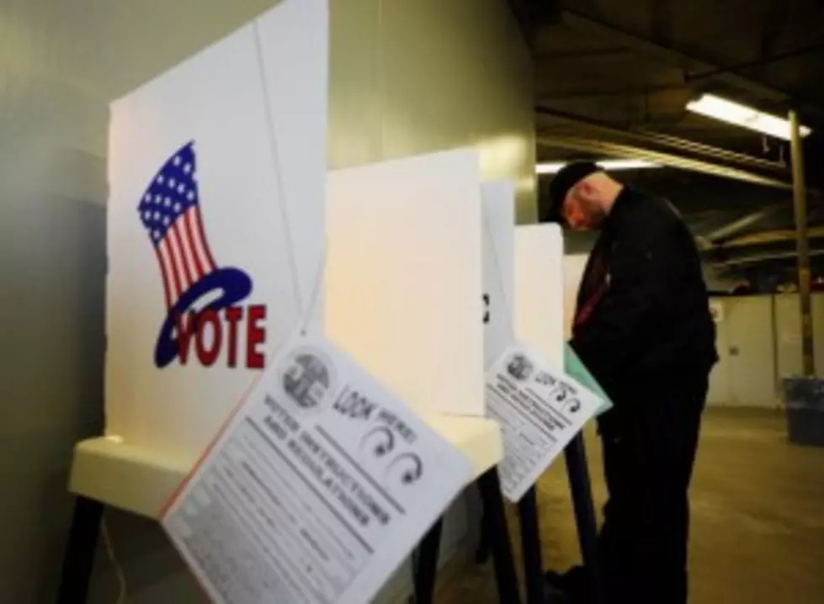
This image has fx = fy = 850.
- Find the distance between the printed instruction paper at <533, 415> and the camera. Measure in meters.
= 1.79
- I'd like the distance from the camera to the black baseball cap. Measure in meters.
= 2.75
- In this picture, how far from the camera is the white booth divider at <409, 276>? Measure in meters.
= 1.54
